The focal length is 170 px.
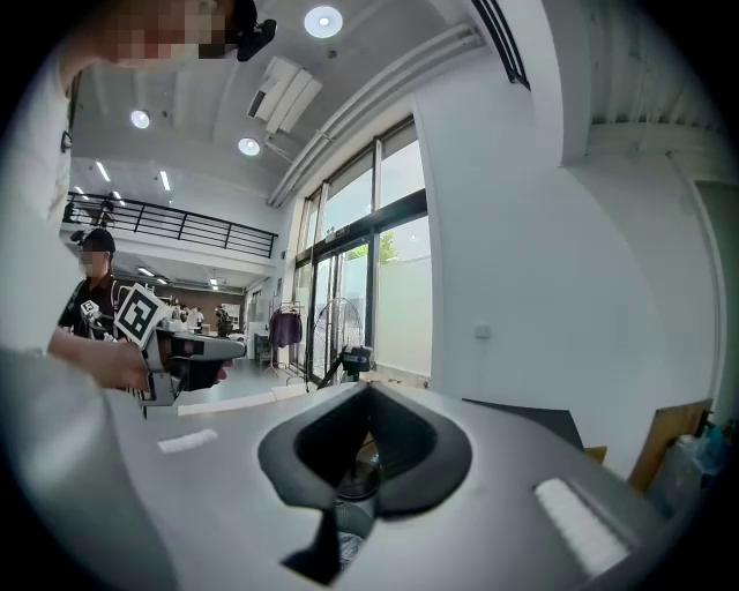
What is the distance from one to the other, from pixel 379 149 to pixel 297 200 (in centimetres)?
258.5

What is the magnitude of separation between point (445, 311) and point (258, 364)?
4.217 meters

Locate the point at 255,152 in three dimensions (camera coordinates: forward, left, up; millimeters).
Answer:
(3017, 2500, 3321)

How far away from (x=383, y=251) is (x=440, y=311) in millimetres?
1213

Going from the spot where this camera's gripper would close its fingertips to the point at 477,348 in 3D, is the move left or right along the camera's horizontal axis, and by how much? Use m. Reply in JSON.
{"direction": "right", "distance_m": 0.790}

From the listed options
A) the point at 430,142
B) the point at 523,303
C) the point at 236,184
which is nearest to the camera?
the point at 523,303

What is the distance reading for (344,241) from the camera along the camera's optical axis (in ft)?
9.024

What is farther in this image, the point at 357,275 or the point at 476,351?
the point at 357,275

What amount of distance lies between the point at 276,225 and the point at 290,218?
0.869 meters

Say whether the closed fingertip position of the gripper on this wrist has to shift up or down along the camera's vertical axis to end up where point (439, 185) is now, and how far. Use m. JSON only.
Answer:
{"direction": "up", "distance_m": 1.061}

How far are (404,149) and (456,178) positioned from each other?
143.7 centimetres

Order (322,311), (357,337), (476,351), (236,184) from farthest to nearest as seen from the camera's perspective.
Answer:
(236,184)
(322,311)
(357,337)
(476,351)

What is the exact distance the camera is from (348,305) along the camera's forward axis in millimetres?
2576

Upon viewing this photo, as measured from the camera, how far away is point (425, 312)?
5.672 feet

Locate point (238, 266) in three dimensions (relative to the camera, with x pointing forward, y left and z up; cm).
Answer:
(395.2, 322.1, 77.9)

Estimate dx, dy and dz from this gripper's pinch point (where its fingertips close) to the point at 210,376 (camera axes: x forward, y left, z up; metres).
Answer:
(0.095, 0.223, -0.068)

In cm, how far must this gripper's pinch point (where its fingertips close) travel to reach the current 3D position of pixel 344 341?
253.4

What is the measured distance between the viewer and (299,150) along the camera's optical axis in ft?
12.027

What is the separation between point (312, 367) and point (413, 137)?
4270 millimetres

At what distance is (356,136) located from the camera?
2584mm

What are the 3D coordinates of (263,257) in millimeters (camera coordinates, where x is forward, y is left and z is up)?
(4379, 2719, 1044)

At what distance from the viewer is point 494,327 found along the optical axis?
100.9cm

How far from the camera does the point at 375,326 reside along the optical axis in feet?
7.023

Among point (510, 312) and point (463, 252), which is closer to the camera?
point (510, 312)

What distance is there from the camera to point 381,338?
2.092 metres

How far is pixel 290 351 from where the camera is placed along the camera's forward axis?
377.9 centimetres

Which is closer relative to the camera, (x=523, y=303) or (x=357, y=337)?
(x=523, y=303)
